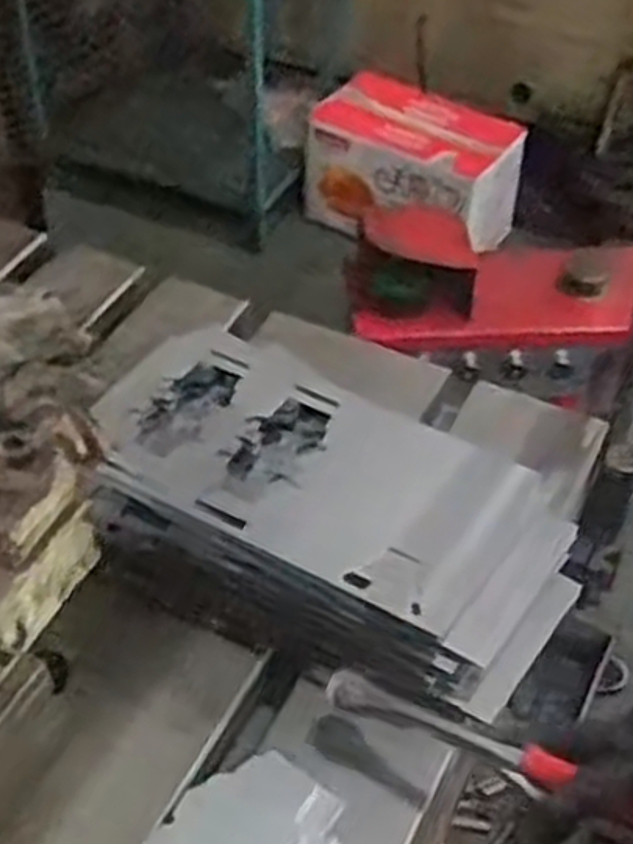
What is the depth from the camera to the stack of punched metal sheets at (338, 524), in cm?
69.2
